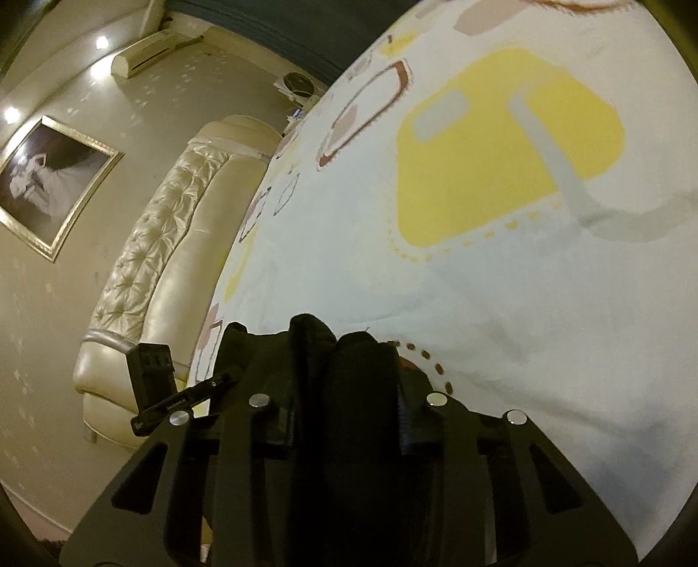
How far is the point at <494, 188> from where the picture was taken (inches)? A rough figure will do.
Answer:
Close to 5 inches.
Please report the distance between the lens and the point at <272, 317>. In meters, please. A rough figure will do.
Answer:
I'd say 0.34 meters.
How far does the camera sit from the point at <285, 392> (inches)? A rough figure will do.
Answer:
That's 3 inches.
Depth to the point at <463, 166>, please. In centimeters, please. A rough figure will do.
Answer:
Roughly 16 centimeters from the viewpoint.
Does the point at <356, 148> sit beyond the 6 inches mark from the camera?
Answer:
yes
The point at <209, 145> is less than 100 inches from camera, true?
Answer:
yes
